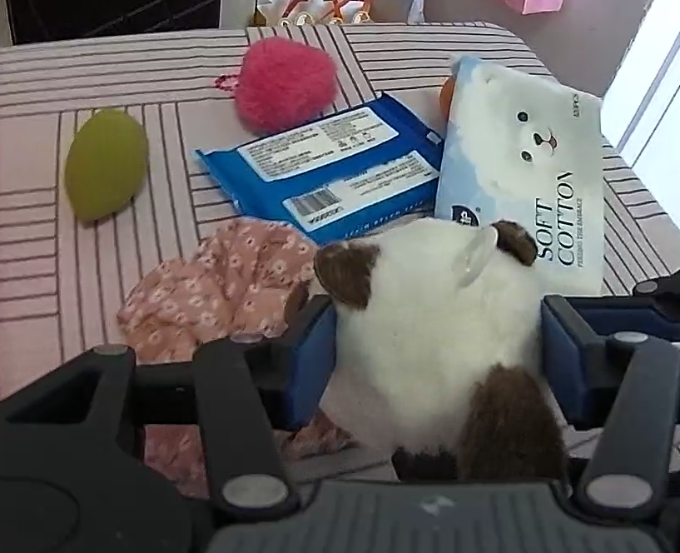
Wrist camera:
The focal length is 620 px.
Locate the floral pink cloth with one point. column 218, row 287
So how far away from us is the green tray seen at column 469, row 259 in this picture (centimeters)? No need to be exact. not in the image
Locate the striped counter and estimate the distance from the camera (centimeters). column 31, row 254, 28 cm
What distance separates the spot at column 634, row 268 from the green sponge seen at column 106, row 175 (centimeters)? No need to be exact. 29
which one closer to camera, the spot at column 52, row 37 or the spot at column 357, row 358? spot at column 357, row 358
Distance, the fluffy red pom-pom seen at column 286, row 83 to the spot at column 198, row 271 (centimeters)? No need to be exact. 14
